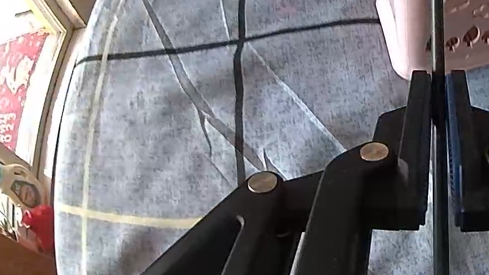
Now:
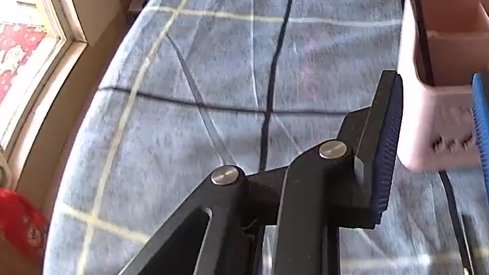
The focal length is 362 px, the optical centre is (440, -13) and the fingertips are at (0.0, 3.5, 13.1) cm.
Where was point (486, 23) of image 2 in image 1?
out of view
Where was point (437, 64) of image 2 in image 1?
out of view
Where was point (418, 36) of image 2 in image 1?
out of view
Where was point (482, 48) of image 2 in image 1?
out of view
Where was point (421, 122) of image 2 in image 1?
[407, 17]
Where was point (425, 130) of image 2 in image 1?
[414, 26]
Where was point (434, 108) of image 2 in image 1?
out of view
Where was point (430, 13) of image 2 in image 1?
out of view
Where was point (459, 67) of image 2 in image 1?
out of view
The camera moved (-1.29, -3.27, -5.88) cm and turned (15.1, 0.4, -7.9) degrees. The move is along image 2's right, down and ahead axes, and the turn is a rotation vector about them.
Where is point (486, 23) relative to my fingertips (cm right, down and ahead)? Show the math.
Match in image 1: out of view, so can't triangulate
Depth by eye: about 31.7 cm
Right of the camera = (x - centre x) * depth / focal length = (486 - 440) * 31.7 / 362 = 4.0 cm
Down from the camera = (y - centre y) * depth / focal length = (23 - (-13)) * 31.7 / 362 = 3.2 cm
Offset = (right, down, depth) - fingertips = (4.0, 3.2, 31.7) - (0.0, 3.5, 13.1) = (4.0, -0.3, 18.6) cm
Would closing now pinch that exact spot? no
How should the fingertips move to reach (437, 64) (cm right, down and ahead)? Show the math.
Match in image 1: out of view, so can't triangulate
Depth by eye: about 29.4 cm
Right of the camera = (x - centre x) * depth / focal length = (437 - 440) * 29.4 / 362 = -0.2 cm
Down from the camera = (y - centre y) * depth / focal length = (64 - (-13)) * 29.4 / 362 = 6.3 cm
Offset = (right, down, depth) - fingertips = (-0.2, 6.3, 29.4) - (0.0, 3.5, 13.1) = (-0.2, 2.8, 16.3) cm
Would closing now pinch that exact spot? no
